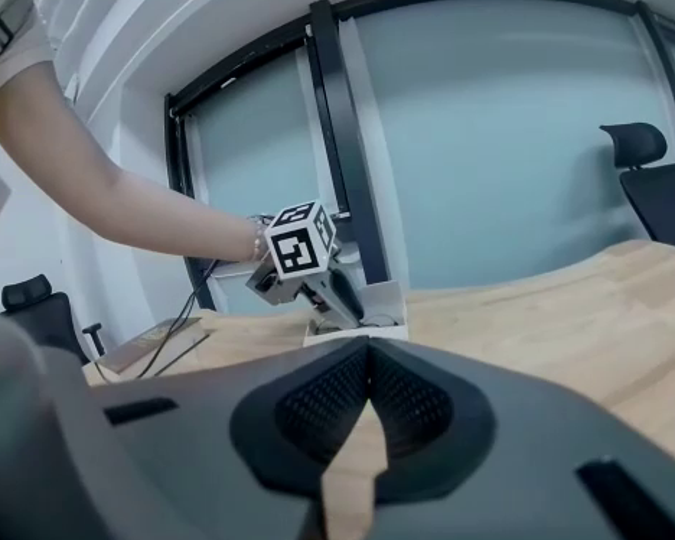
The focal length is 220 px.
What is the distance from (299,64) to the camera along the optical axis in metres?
0.652

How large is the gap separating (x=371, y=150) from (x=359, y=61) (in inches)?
14.26

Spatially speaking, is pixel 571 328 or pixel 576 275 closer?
pixel 571 328

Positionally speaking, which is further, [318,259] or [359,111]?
[359,111]

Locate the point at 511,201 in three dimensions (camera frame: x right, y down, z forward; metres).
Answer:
(0.590, -0.221, 0.570)

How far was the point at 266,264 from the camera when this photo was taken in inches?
13.13

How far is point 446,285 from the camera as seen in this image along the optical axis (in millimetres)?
748

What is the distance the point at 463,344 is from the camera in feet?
0.821

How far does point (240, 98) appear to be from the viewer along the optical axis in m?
0.781

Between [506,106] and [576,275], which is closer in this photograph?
[576,275]

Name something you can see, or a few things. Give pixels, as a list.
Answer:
- case (381, 303)

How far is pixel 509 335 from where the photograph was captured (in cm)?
22.5

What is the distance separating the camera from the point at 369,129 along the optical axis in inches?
25.87

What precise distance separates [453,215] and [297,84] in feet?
2.613

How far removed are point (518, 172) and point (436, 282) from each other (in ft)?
1.640

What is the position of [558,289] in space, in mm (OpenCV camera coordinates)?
(356, 48, 249)

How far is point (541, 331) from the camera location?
0.665 feet

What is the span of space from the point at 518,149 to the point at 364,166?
0.546 m
